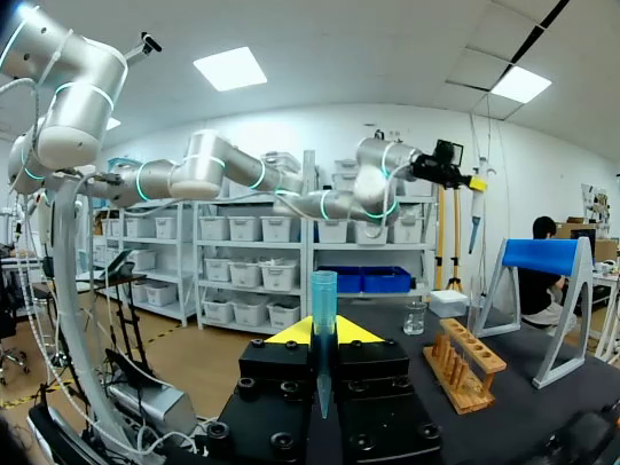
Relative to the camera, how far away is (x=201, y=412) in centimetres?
102.6

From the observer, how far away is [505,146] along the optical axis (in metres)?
2.276

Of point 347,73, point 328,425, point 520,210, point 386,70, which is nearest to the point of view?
point 328,425

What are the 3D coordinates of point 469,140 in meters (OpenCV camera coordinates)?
(1.964, -1.155, 2.373)

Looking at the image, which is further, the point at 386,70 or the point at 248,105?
the point at 248,105

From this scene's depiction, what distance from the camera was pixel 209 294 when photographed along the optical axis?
258.0cm

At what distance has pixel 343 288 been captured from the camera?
199.7 cm

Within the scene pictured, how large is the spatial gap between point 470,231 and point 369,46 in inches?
87.90

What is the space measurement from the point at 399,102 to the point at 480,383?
2973 mm

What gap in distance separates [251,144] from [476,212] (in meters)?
2.807

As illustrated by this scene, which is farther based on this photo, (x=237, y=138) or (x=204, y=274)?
(x=237, y=138)

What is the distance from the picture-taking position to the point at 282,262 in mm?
2207

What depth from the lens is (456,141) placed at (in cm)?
240.5

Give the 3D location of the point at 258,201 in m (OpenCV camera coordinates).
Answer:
(-0.487, -0.295, 2.231)

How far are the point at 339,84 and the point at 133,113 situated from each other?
2.851m

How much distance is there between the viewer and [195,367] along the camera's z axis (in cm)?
154.1

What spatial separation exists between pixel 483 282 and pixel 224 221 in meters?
2.971

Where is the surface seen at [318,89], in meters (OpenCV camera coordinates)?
(0.068, -1.601, 2.383)

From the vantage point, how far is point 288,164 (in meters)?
2.229

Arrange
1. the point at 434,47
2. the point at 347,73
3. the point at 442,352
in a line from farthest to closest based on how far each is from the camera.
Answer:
the point at 347,73 > the point at 434,47 > the point at 442,352

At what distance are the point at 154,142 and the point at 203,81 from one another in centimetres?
170.5

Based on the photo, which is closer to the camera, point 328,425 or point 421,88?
point 328,425

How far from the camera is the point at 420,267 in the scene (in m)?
2.460
